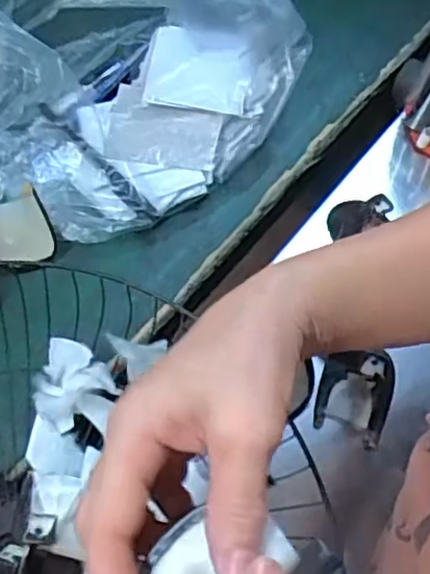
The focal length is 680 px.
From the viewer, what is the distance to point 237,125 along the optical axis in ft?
1.794

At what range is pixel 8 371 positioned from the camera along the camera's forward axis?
0.440 m

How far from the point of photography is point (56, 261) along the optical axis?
500 mm

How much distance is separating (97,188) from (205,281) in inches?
4.32

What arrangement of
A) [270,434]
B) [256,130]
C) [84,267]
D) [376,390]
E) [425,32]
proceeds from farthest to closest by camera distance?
1. [425,32]
2. [256,130]
3. [84,267]
4. [376,390]
5. [270,434]

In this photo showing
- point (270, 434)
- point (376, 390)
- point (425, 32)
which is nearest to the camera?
point (270, 434)

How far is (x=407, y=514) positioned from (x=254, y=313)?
4.80 inches

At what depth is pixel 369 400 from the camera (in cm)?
45.1

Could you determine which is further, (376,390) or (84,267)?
(84,267)

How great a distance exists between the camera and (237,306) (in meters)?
0.283

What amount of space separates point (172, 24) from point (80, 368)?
0.329 metres

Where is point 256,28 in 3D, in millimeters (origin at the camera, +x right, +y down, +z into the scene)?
(33, -207, 534)

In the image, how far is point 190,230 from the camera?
0.533 metres

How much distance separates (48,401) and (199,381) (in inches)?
7.38

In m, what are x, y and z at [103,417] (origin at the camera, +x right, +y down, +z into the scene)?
(-0.069, 0.081, 0.426)

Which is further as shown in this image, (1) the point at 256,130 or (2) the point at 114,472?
(1) the point at 256,130

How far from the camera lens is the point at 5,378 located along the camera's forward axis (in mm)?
441

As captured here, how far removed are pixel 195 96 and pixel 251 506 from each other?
1.180 ft

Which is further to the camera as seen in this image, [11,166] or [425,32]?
[425,32]

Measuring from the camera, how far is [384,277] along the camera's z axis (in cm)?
31.1

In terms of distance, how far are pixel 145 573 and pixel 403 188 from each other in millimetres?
395

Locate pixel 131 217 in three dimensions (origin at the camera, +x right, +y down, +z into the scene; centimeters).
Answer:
(-6.3, -5.3, 50.6)

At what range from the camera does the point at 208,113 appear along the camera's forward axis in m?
0.538
